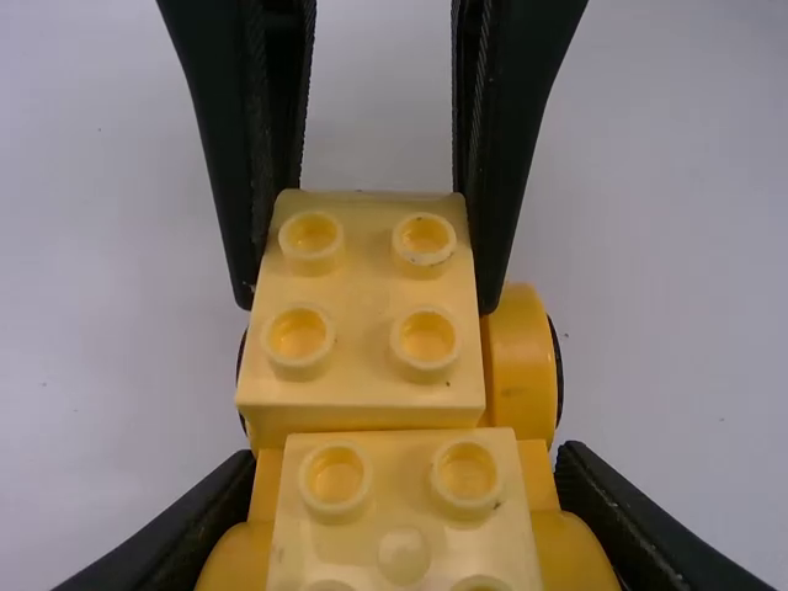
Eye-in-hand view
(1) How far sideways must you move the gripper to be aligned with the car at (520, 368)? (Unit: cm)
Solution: Lining my fingers up with the car at (520, 368) takes a sideways move of 1.9 centimeters to the right.
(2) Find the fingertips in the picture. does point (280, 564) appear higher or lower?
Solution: Point (280, 564) is lower in the picture.
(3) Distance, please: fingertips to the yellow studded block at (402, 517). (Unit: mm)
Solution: The yellow studded block at (402, 517) lies roughly 37 millimeters from the fingertips.
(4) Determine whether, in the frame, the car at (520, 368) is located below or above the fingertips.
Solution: The car at (520, 368) appears above the fingertips in the frame.
